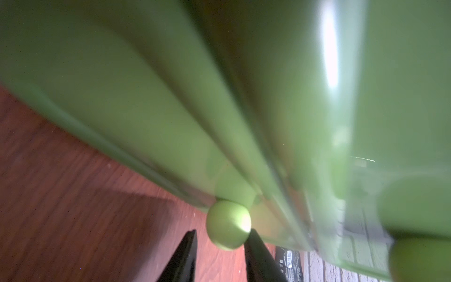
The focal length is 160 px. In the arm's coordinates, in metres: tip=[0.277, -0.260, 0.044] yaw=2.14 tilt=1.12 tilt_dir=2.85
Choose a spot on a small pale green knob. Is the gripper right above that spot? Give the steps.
Small pale green knob: at (227, 215)
Going straight down, the gripper lands at: (186, 223)
Gap right in the picture ≈ -0.016 m (measured parallel to the ground, though from here the point appears right of the landing spot)
Gap up in the picture ≈ 0.014 m
Picture right, in the arm's axes = (cos(yaw), sin(yaw)) = (cos(2.14), sin(2.14)) = (-0.539, 0.842)
Picture up, in the arm's axes = (-sin(yaw), cos(yaw)) = (-0.842, -0.539)
Move = gap right × picture right + gap up × picture up = -0.016 × (-0.539, 0.842) + 0.014 × (-0.842, -0.539) = (-0.003, -0.021) m
Goal = tip + move = (0.277, -0.260) + (-0.003, -0.021) = (0.274, -0.281) m
Distance to move = √((-0.003)² + (-0.021)²) = 0.021 m
Lined up (within 0.02 m)? 0.021 ≥ 0.02, so no
